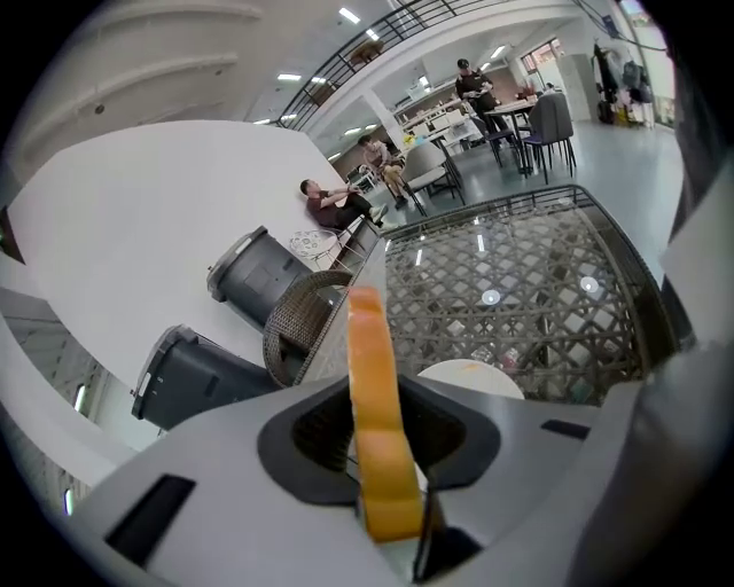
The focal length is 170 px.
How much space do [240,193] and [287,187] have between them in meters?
0.662

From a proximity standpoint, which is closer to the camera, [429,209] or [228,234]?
[228,234]

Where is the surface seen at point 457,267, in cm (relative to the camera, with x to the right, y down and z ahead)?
(17.9, -5.1, 32.7)

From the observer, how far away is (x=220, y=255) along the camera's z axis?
4.368 ft

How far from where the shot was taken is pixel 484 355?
203 millimetres

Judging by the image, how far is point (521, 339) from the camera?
182 millimetres

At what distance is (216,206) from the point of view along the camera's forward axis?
4.312 ft

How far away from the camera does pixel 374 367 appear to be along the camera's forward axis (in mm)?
80

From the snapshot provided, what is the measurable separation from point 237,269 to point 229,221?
102.0cm

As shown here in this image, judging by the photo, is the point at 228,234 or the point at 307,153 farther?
the point at 307,153

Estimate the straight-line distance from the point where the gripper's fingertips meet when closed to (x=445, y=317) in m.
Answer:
0.208

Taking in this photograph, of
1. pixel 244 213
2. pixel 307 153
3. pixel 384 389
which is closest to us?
pixel 384 389

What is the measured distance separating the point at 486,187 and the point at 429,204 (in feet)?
2.425

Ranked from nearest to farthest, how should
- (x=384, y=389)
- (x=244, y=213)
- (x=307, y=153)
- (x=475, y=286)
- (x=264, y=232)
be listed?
(x=384, y=389) < (x=475, y=286) < (x=264, y=232) < (x=244, y=213) < (x=307, y=153)

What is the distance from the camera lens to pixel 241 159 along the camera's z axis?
4.954 ft

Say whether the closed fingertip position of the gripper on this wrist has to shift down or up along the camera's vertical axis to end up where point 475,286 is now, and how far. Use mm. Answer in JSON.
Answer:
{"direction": "up", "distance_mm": 65}

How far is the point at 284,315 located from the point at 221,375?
52.2 centimetres

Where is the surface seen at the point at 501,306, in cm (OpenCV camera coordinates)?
(20.2, 2.1, 22.5)

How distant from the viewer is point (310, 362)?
0.374 m

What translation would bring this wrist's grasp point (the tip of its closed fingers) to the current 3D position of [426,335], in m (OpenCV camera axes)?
(0.089, 0.019, 0.169)

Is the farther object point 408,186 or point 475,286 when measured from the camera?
point 408,186

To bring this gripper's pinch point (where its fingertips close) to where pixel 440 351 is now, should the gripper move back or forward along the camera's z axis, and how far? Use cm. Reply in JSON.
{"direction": "forward", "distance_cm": 13.5}

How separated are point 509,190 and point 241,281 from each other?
245.9 centimetres

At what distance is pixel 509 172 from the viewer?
1511 millimetres

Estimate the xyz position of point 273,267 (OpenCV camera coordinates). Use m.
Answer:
(-0.639, -0.168, 1.074)

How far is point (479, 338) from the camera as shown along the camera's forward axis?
0.723ft

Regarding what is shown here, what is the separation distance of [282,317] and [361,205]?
176.0 centimetres
